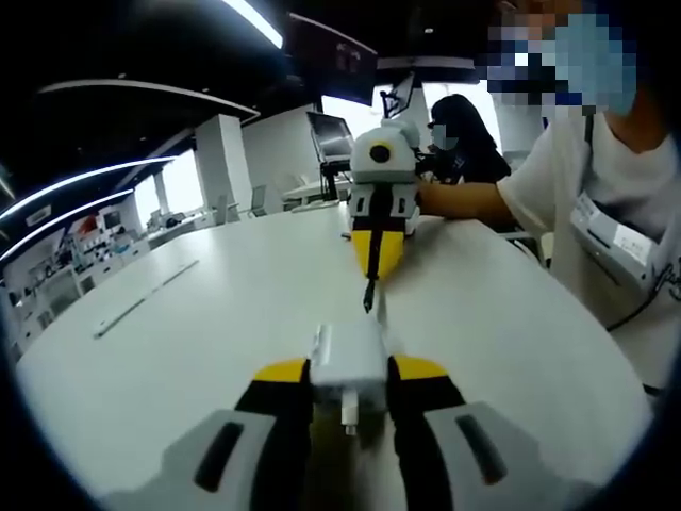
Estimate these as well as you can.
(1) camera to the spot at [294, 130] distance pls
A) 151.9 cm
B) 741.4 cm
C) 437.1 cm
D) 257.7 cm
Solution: C) 437.1 cm
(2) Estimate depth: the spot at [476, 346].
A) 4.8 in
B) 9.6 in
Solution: A) 4.8 in
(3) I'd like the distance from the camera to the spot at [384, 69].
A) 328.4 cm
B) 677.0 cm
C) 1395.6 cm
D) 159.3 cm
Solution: A) 328.4 cm
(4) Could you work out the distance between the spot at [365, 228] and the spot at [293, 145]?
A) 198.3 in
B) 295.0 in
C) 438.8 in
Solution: A) 198.3 in
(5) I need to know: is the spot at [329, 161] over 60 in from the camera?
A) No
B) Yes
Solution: A) No
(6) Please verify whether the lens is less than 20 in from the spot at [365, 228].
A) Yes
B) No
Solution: A) Yes
